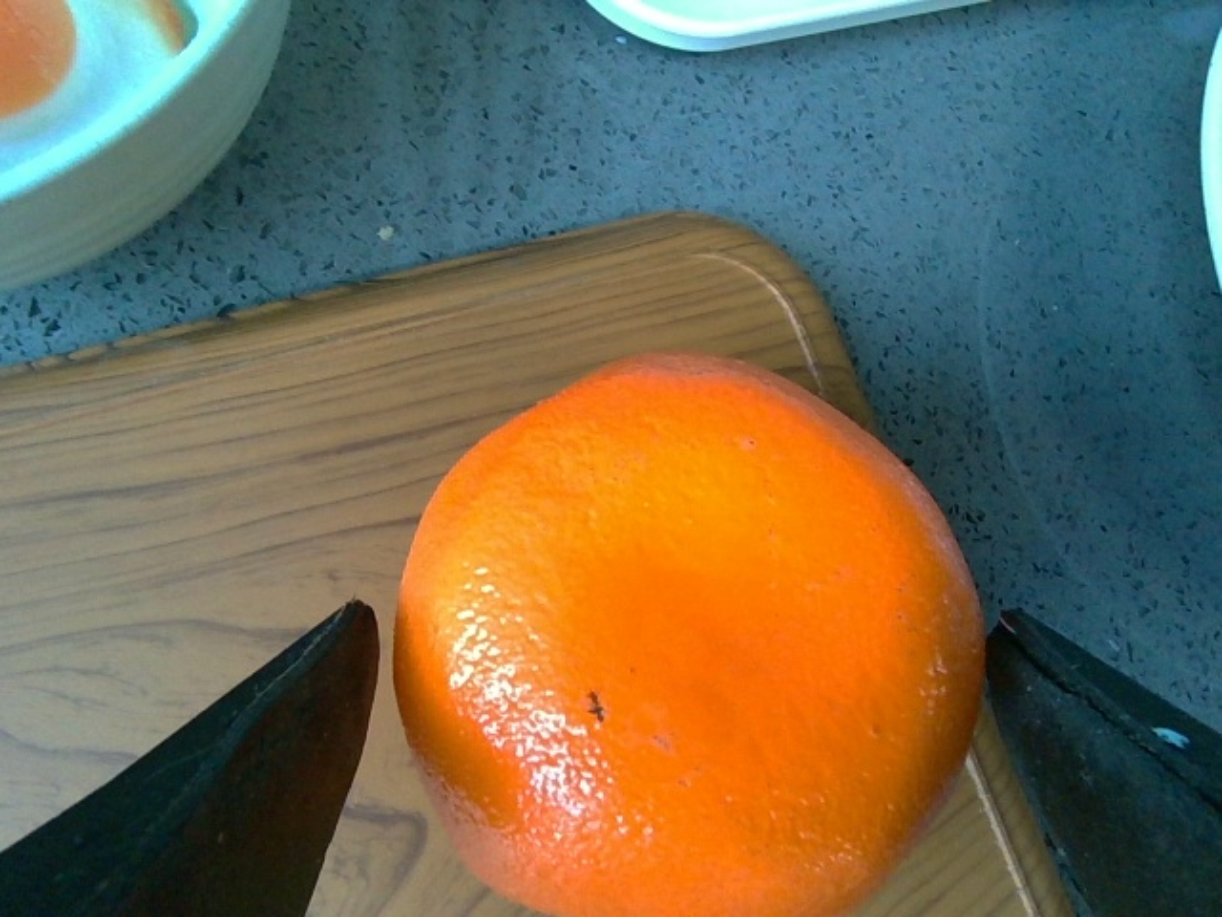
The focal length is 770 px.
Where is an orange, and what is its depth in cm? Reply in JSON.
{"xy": [690, 631], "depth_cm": 7.6}
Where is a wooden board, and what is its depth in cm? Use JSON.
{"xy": [222, 478], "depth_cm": 13.0}
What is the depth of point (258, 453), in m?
0.132
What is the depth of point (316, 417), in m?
0.135
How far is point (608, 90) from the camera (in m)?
0.172
